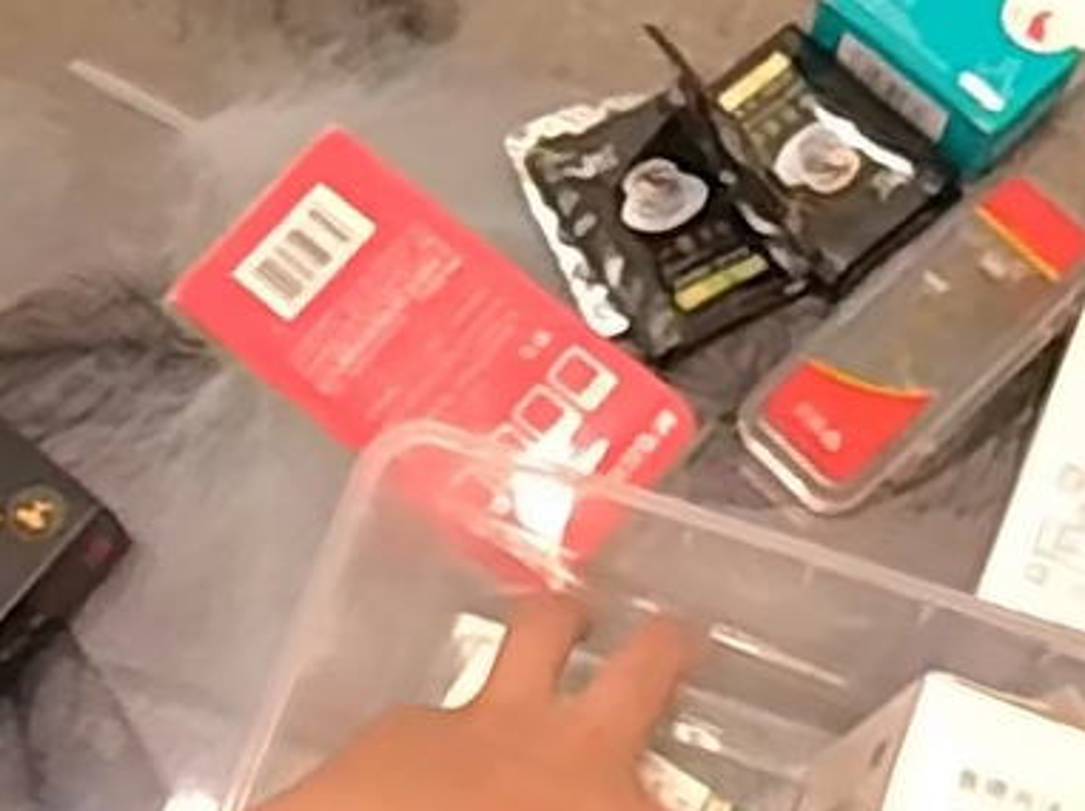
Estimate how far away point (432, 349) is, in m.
0.573
